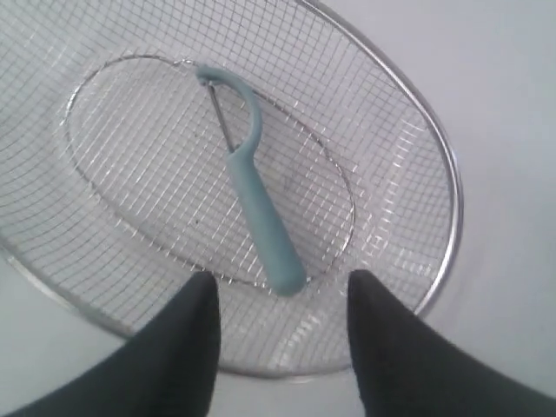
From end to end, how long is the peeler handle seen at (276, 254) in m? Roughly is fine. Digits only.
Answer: 0.10
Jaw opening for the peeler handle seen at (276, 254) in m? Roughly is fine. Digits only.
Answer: 0.02
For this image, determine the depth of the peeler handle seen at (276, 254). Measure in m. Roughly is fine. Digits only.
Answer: 0.26
